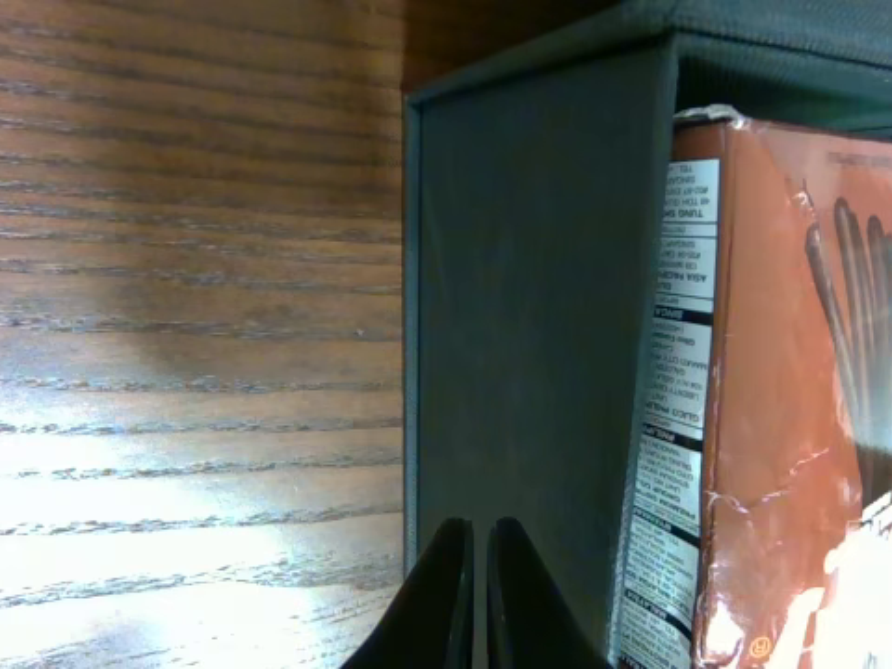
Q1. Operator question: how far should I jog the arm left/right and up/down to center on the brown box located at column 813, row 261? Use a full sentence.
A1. For a straight-on approach to the brown box, shift the end effector 1.9 inches right and 1.8 inches up.

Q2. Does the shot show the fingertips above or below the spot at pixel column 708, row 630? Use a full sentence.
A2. In the shot, the fingertips are above the spot at pixel column 708, row 630.

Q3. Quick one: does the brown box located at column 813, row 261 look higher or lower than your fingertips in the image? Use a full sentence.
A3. The brown box located at column 813, row 261 is higher in the image.

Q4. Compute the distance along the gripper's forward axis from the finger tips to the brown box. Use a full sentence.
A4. The forward distance from the fingertips along the tool axis to the brown box is 0.3 inches.

